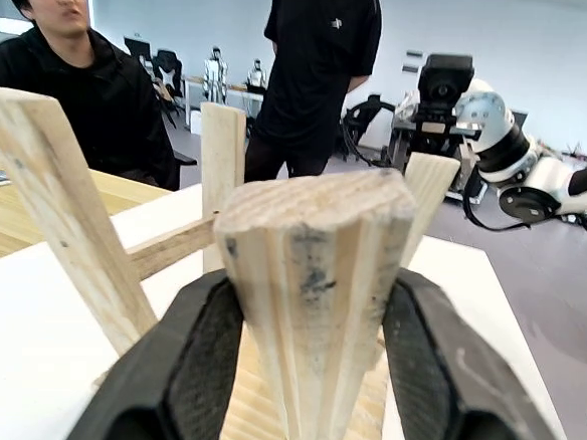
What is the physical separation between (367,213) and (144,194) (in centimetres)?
72.2

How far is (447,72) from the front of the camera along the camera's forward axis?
0.263m

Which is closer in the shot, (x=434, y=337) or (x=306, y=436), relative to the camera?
(x=434, y=337)

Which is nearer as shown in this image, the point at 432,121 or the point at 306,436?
the point at 306,436

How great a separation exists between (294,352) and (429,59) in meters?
0.281

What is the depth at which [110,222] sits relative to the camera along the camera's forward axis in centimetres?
13.3

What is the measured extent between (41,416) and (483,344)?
327 mm

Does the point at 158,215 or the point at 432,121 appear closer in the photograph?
the point at 432,121

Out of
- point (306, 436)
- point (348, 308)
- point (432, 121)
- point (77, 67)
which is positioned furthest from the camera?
point (77, 67)

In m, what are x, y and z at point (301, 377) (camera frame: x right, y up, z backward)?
(0.003, -0.053, -0.100)

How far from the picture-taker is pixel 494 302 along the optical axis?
464 millimetres

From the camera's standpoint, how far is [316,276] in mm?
74

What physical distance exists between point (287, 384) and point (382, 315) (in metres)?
0.046

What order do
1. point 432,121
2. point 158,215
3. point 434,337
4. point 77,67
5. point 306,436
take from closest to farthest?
point 434,337 → point 306,436 → point 432,121 → point 158,215 → point 77,67

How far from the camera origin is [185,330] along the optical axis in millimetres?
61

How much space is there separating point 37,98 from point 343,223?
99mm

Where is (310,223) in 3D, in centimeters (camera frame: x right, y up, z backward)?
(0.4, -0.1, -6.7)

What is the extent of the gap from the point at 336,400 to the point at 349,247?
7.3 cm

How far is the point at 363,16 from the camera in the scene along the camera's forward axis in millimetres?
1057

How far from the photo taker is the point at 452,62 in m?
0.263

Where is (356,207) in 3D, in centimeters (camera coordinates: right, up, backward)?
(1.4, 0.3, -6.9)

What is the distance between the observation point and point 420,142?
0.282m

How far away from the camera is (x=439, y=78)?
267 mm
